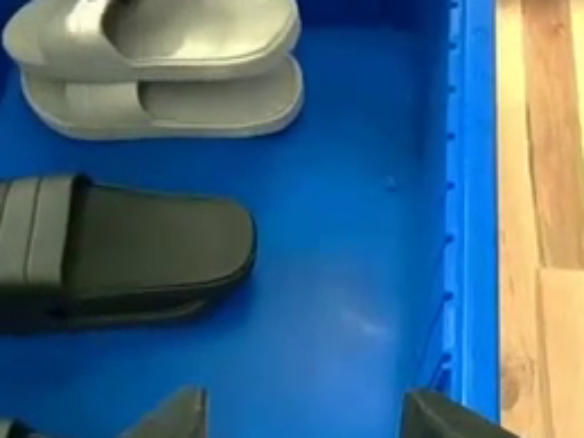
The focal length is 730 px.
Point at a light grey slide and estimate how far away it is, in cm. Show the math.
Location: (174, 34)
Endpoints: (3, 32), (298, 26)
Size in the image = √((298 − 3)² + (32 − 26)²) = 295 px
Physical size ≈ 23.9 cm
Distance = focal length × physical size ÷ size in the image = 730 × 23.9 ÷ 295 = 59.1 cm
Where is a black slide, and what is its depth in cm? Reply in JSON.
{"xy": [55, 251], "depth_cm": 48.9}
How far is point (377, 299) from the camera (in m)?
0.567
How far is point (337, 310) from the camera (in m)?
0.567
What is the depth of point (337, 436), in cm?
52.7
